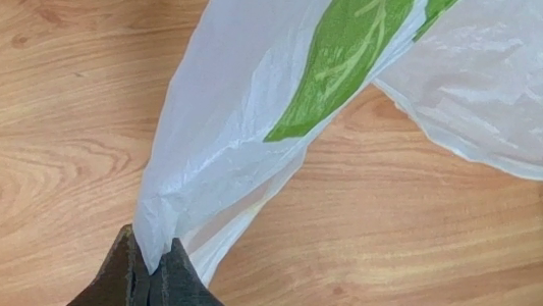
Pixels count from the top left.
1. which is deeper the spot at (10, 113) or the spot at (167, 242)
the spot at (10, 113)
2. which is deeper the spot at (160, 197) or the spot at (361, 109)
the spot at (361, 109)
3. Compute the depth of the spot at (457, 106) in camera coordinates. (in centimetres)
about 35.9 cm
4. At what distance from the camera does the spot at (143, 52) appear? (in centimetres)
about 33.7 cm
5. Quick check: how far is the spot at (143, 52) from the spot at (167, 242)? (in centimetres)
about 22.3 cm
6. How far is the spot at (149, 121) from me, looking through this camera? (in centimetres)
about 34.5 cm
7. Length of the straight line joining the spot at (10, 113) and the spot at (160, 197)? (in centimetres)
about 23.1 cm
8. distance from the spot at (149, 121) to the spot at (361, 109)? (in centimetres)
about 11.3 cm
